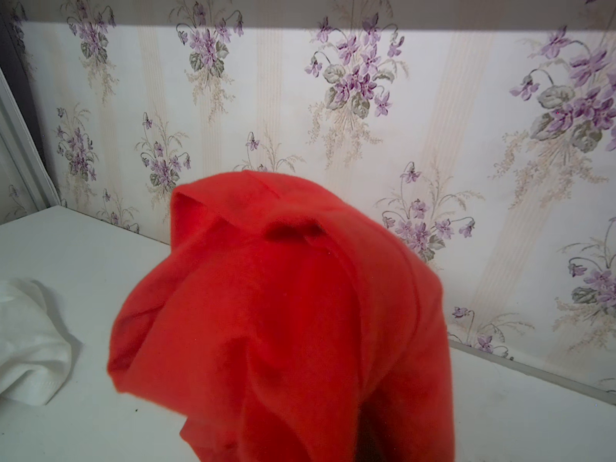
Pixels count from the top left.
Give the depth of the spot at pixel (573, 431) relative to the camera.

10.2 inches

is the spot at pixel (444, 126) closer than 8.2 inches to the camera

nope

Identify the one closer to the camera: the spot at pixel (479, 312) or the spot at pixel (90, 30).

the spot at pixel (479, 312)

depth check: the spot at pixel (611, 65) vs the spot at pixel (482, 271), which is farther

the spot at pixel (482, 271)

